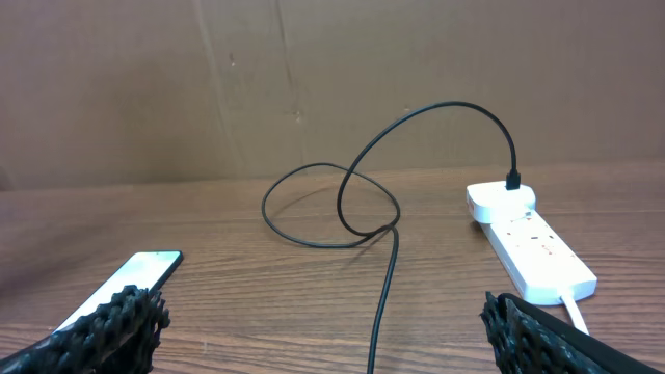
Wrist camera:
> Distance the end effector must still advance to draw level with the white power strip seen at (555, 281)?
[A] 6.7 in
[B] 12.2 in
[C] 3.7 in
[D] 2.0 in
A
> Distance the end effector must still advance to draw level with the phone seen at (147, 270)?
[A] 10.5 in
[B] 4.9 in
A
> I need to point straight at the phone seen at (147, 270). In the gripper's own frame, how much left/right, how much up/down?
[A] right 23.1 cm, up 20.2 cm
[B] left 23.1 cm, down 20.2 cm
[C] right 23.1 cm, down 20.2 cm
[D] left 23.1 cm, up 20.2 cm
B
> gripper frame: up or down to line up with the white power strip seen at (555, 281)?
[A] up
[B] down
B
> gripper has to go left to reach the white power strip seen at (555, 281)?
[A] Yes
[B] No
B
